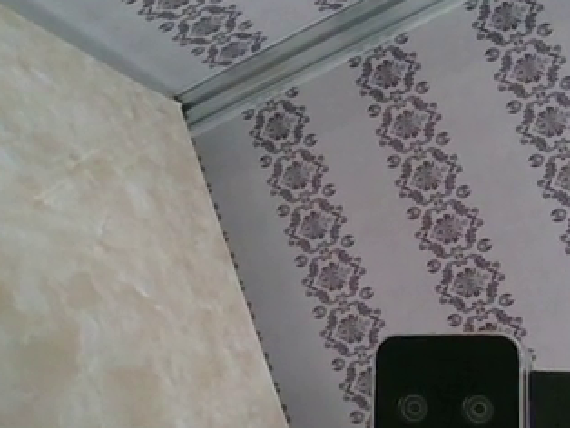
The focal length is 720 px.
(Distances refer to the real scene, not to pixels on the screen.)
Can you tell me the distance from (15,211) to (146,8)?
0.946ft

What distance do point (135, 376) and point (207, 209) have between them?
0.862 ft

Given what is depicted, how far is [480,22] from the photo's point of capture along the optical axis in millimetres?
746

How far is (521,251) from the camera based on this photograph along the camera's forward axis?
694 millimetres

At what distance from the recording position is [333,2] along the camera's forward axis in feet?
2.49

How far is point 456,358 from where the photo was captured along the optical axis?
19.3cm

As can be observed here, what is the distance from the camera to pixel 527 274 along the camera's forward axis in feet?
2.26

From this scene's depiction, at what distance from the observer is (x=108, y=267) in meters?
0.52

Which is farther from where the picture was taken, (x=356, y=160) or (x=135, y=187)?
(x=356, y=160)

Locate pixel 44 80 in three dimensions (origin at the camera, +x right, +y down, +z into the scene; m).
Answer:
(-0.173, -0.095, 0.552)

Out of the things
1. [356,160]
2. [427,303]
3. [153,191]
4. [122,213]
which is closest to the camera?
[122,213]

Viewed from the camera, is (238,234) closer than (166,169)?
No

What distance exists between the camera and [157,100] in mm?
723

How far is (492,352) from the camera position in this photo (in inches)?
7.49

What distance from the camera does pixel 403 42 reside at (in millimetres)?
774

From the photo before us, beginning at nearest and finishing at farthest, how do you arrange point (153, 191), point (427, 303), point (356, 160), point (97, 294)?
point (97, 294), point (153, 191), point (427, 303), point (356, 160)

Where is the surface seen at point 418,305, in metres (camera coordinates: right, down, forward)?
(0.138, 0.094, 0.725)

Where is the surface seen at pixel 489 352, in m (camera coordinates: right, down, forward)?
(0.056, 0.038, 0.191)

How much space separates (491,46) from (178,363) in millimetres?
451

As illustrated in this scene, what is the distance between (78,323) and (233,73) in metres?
0.42

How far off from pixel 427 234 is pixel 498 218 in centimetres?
7.4

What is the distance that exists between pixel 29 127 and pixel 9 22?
0.09 meters

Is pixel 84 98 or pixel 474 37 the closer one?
pixel 84 98
